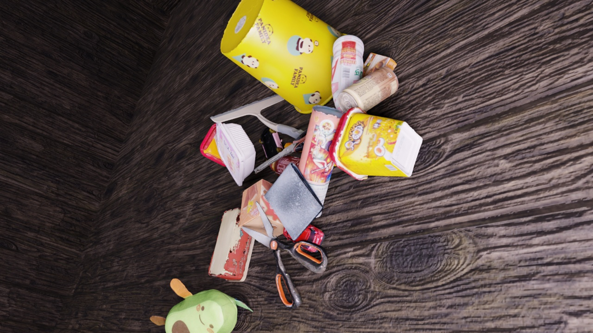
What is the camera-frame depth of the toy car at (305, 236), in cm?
87.2
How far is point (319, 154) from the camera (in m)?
0.799
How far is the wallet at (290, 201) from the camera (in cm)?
81.5
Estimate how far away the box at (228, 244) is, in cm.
104.3
